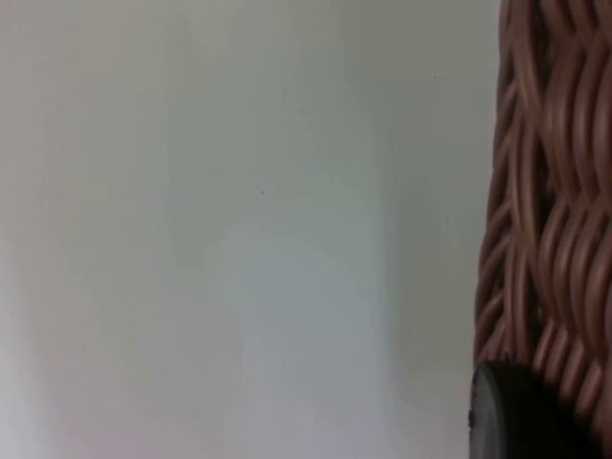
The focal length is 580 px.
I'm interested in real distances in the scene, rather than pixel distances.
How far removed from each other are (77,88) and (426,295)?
0.18 metres

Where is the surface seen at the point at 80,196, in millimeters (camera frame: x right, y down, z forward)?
(-83, -16, 213)

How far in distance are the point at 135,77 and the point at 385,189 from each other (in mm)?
116

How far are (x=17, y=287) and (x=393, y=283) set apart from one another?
157mm

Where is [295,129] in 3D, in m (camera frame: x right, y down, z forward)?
(-0.006, -0.046, 0.244)

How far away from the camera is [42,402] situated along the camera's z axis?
0.22 meters

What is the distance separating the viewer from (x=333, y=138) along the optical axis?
25.1cm

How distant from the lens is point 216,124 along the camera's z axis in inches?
9.05

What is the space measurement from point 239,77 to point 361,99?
5.5 cm

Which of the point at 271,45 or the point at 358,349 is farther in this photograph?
the point at 358,349

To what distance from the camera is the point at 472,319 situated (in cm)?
29.8

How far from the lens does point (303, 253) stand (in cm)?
25.4

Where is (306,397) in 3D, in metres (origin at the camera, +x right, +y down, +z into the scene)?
(-0.001, 0.071, 0.264)

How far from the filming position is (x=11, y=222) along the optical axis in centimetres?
20.5

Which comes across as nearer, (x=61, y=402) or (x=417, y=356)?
(x=61, y=402)

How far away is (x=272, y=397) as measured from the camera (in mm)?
257

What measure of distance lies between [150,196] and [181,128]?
0.03 meters

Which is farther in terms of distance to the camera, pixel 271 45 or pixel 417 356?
pixel 417 356

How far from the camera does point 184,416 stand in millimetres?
241

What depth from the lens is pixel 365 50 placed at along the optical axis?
0.25 metres

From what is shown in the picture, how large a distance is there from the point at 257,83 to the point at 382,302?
114 millimetres
